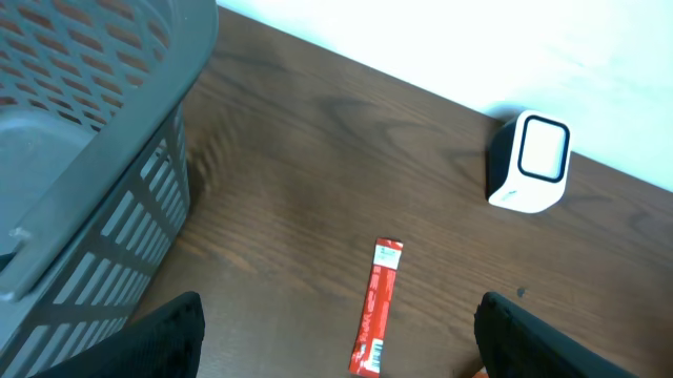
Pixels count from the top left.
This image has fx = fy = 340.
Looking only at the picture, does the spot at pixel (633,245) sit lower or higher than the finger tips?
higher
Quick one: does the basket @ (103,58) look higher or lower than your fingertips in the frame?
higher
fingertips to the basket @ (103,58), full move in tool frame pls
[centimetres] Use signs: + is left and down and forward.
(17.3, -5.0, 19.3)
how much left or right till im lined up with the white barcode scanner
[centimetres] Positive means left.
-25.3
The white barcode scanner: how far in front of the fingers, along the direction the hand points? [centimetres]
36.2
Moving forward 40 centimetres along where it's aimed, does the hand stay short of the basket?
no
